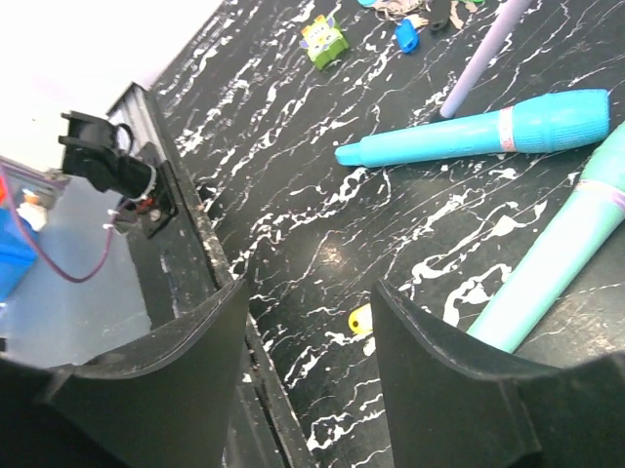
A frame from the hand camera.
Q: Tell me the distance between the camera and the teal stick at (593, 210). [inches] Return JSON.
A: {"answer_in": 9.9}
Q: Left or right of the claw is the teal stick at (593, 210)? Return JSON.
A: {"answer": "right"}
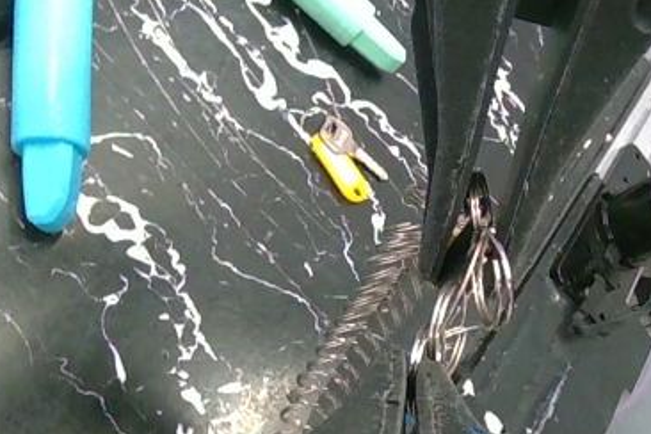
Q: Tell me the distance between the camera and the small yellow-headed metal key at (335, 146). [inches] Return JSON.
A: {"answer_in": 16.8}
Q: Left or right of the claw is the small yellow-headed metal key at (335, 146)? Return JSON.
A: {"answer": "left"}
